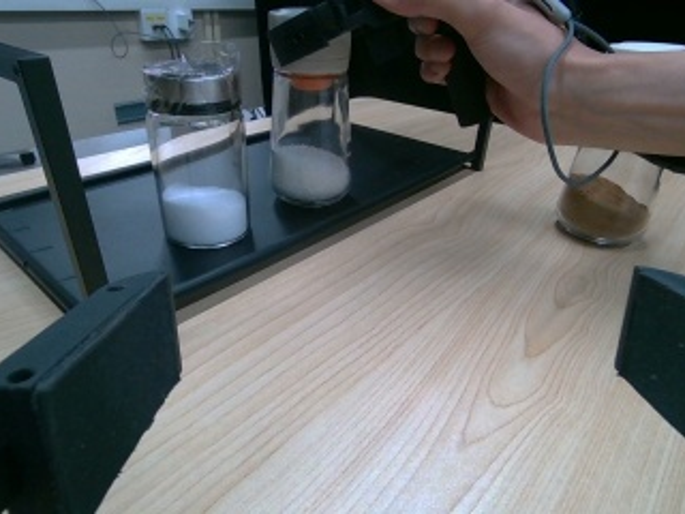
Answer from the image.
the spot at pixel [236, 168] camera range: 34.6 cm.
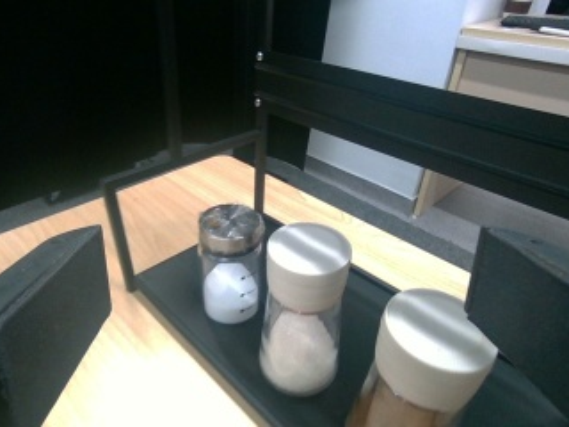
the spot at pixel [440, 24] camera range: 151.0 cm.
